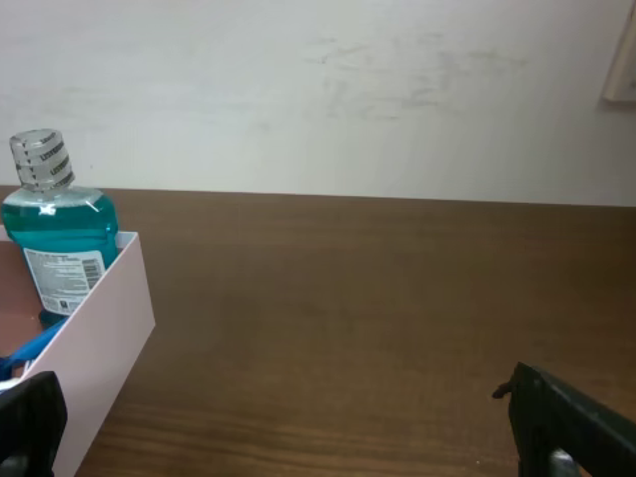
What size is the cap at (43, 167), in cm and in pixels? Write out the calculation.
Physical span ≈ 3.8 cm
Edge pixels: (33, 130), (49, 189)
Span in pixels = √((49 − 33)² + (189 − 130)²) = 61 px
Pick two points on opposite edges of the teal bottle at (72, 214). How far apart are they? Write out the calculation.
Physical span ≈ 7.3 cm
Edge pixels: (11, 238), (110, 200)
Span in pixels = √((110 − 11)² + (238 − 200)²) = 106 px
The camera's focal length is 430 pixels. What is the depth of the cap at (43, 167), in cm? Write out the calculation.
Depth = focal length × physical span ÷ span in pixels = 430 × 3.8 ÷ 61 = 26.8 cm
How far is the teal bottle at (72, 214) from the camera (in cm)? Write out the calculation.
Depth = focal length × physical span ÷ span in pixels = 430 × 7.3 ÷ 106 = 29.6 cm
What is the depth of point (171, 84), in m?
0.575
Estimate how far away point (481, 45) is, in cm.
50.5
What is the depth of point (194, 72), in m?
0.564
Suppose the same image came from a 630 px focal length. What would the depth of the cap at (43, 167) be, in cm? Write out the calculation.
Depth = focal length × physical span ÷ span in pixels = 630 × 3.8 ÷ 61 = 39.2 cm
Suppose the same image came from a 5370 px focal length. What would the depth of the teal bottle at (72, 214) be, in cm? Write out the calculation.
Depth = focal length × physical span ÷ span in pixels = 5370 × 7.3 ÷ 106 = 369.8 cm
